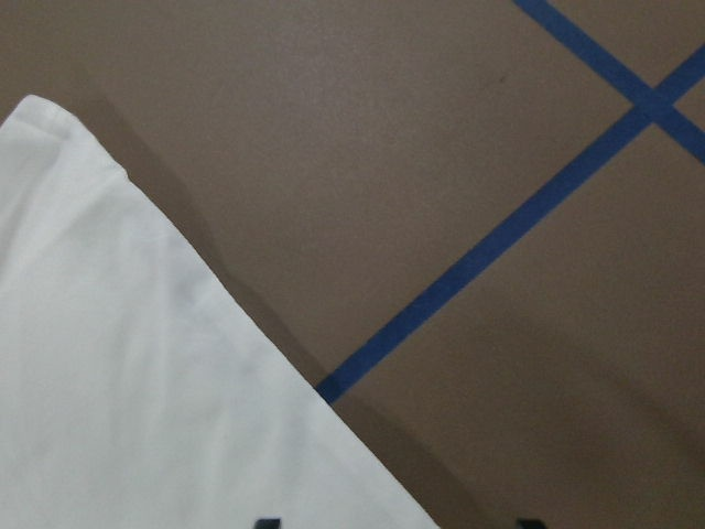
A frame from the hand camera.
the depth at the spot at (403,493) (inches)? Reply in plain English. Somewhere near 7.7 in.
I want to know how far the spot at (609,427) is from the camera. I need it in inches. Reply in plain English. The depth is 7.6 in.
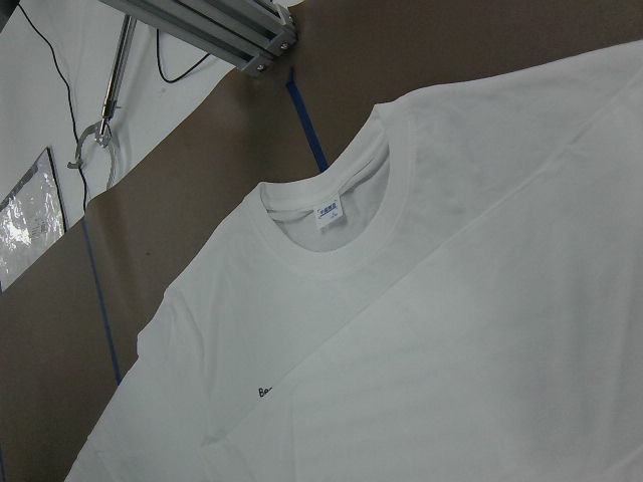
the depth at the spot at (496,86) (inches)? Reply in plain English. Somewhere near 13.7 in.
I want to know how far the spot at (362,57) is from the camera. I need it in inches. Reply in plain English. The depth is 16.4 in.
